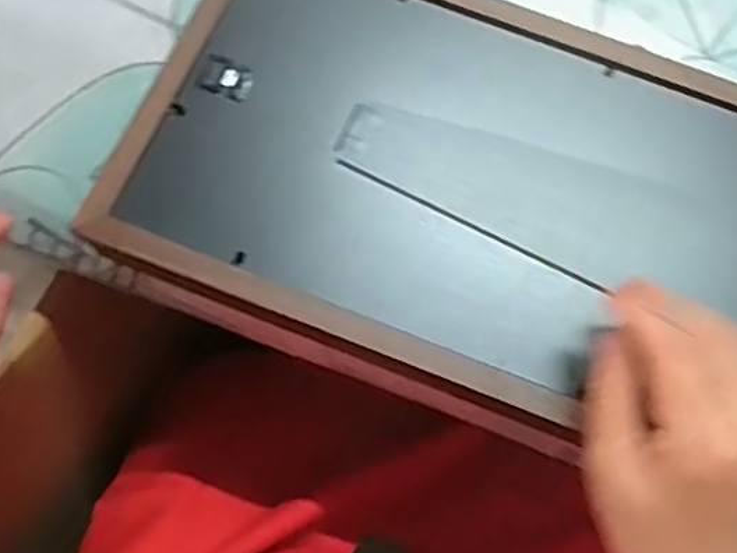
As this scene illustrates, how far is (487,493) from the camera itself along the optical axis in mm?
523

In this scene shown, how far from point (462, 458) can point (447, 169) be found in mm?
221

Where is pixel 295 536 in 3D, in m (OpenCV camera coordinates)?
(-0.045, 0.166, 0.522)

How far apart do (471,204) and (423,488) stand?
225mm

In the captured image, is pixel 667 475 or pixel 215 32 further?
pixel 215 32

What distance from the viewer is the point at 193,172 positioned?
1.336ft

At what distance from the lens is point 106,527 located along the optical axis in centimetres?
56.8

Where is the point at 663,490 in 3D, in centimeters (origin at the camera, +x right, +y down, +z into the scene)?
(11.1, 8.0, 29.1)

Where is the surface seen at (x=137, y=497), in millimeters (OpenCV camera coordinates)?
(-155, 151, 568)

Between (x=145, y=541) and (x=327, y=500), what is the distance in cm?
11.9

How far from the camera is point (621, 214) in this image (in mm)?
389

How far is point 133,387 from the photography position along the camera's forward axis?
0.617m

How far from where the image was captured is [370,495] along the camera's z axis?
53.0 cm

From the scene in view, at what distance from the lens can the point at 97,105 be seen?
46.2 cm

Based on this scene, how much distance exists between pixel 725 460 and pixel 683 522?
0.104ft

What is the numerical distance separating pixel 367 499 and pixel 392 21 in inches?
11.93

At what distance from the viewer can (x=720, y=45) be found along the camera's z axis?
452 mm

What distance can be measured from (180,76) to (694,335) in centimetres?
27.9

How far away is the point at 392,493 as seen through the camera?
52.9 centimetres
